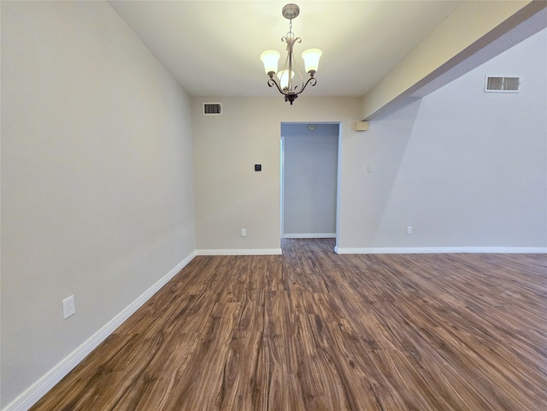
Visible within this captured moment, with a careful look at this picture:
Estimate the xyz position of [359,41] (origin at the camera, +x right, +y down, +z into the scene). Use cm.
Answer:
(85, -162, 205)

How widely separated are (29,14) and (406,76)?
118 inches

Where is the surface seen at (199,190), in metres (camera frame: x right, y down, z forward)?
(-1.25, -0.25, 3.51)

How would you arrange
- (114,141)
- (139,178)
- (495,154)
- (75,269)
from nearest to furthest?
1. (75,269)
2. (114,141)
3. (139,178)
4. (495,154)

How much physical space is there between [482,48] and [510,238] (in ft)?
12.2

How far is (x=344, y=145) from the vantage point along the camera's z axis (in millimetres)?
3541

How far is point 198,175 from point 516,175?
211 inches

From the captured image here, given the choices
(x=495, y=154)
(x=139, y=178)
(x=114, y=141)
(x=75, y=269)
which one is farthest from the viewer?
(x=495, y=154)

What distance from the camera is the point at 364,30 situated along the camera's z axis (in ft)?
6.23

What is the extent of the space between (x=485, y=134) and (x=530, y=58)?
128 centimetres

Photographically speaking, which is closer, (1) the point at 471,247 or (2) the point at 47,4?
(2) the point at 47,4

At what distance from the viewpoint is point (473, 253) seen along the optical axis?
11.7 ft

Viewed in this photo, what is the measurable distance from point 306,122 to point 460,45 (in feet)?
7.02

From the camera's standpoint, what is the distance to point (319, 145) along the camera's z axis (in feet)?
14.9

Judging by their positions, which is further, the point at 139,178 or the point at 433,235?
the point at 433,235

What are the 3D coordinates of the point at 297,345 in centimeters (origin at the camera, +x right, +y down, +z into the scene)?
(18, 104, 154)

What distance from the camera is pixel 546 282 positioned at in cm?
249

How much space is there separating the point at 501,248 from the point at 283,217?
12.9ft

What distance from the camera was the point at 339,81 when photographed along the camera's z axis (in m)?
2.91

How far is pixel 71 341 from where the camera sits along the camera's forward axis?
4.38ft

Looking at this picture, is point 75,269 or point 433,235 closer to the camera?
point 75,269

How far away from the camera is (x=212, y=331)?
5.55 ft

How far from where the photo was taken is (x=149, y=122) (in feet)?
7.23
